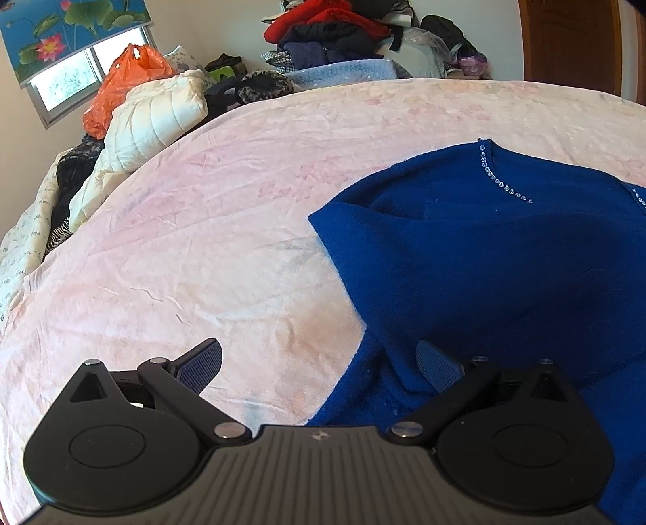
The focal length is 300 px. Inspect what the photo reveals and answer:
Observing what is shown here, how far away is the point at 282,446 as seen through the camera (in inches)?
2.20

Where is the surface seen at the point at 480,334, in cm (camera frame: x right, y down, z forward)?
(8.7, 3.6, 14.7)

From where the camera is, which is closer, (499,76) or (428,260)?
(428,260)

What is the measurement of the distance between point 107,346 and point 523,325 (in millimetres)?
320

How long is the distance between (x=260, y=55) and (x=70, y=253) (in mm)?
2419

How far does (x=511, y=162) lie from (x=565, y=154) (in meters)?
0.10

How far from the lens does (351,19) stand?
1196 millimetres

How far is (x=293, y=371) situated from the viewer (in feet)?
0.56

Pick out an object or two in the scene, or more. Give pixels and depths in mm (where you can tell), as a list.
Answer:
- pink floral blanket (201,250): 274 mm
- orange plastic bag (120,84): 693 mm
- blue sweater (504,258): 171 mm
- brown wooden door (573,44)
- cream quilted jacket (149,120): 562 mm

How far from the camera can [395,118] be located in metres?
0.38

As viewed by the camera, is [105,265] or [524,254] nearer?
[524,254]

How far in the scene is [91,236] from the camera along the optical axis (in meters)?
0.40

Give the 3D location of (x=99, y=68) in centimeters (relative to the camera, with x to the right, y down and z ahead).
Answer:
(-155.1, -141.0, 133.6)

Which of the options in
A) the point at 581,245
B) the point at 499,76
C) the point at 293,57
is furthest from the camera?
the point at 499,76

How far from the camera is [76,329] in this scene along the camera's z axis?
0.24 m

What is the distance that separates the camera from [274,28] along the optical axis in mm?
1394

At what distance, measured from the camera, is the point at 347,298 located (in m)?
0.20

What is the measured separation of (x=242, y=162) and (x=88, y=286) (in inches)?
10.26
